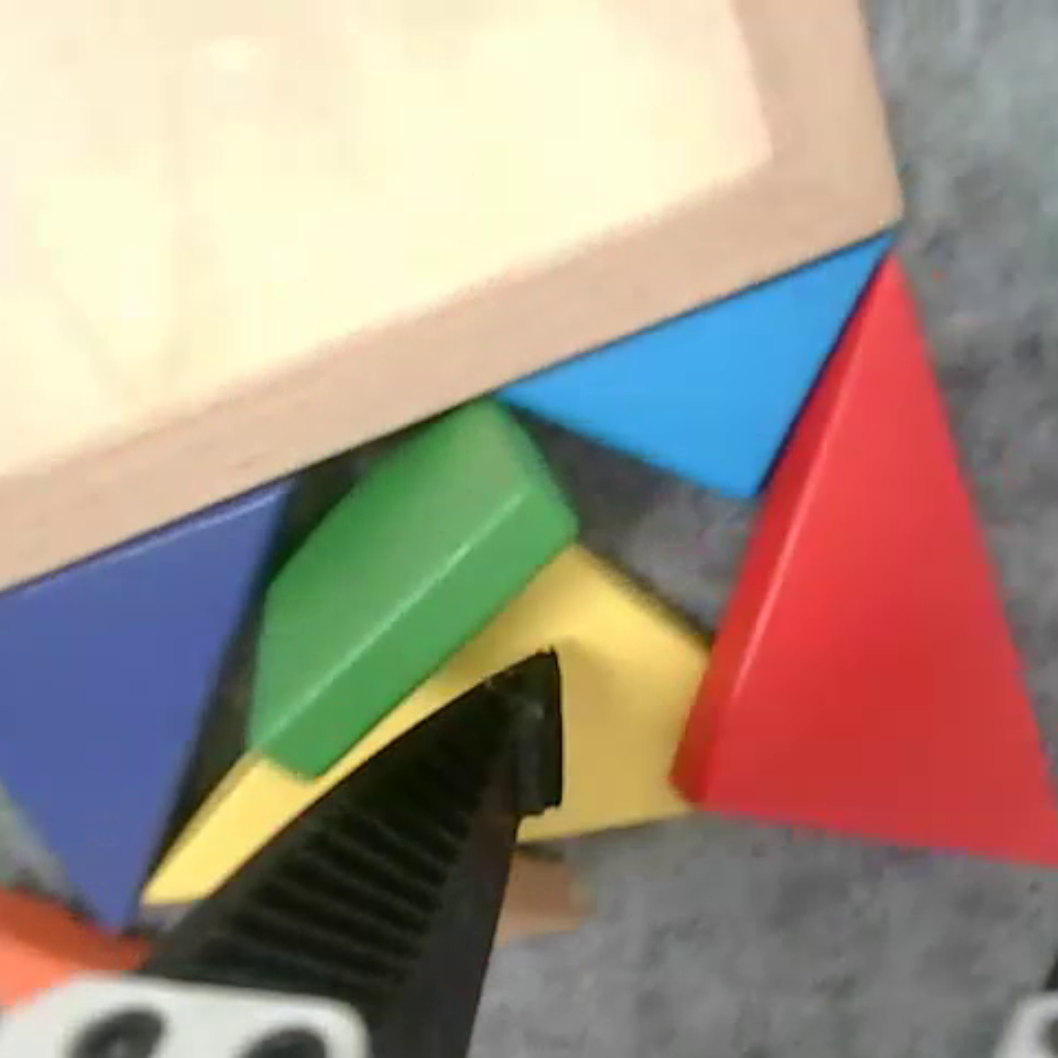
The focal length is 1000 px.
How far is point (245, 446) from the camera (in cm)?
11.1
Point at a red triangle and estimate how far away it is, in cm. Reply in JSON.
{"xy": [869, 598], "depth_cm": 12.2}
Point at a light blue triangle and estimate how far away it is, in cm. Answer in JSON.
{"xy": [708, 391], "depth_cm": 11.8}
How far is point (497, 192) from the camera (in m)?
0.105
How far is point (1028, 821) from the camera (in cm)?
13.8
